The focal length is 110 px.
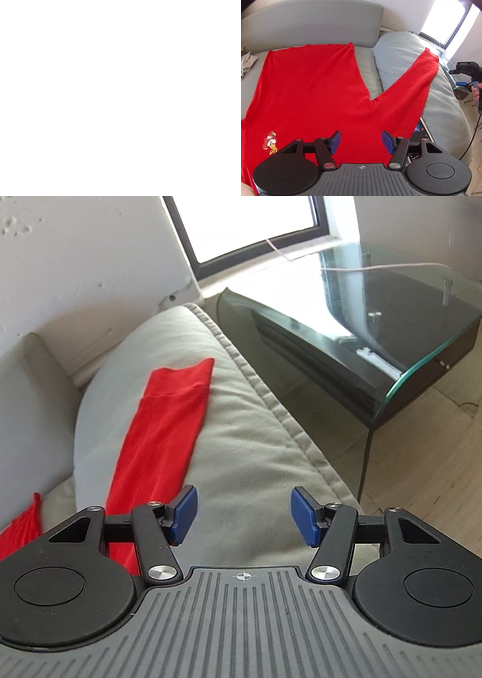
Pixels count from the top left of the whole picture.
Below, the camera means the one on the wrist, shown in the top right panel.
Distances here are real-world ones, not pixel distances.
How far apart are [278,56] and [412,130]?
535mm

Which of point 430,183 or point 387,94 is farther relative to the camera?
point 387,94

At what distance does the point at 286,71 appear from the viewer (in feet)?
0.97

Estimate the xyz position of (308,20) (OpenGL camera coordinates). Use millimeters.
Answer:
(-246, 387, -350)

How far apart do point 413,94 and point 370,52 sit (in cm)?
29.7

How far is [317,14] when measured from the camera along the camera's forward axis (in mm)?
344

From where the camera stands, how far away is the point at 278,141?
0.17 meters

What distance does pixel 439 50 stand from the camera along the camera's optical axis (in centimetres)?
74.7

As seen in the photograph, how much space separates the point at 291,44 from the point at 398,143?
0.57m

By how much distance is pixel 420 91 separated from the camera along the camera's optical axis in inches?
11.48

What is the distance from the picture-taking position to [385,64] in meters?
0.40

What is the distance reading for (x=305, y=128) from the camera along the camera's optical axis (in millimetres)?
207

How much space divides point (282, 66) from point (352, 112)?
308mm

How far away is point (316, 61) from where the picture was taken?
34.4 cm

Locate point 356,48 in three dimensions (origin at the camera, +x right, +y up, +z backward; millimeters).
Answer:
(-29, 254, -452)

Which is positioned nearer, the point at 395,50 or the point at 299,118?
the point at 299,118

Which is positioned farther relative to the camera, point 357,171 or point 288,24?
point 288,24
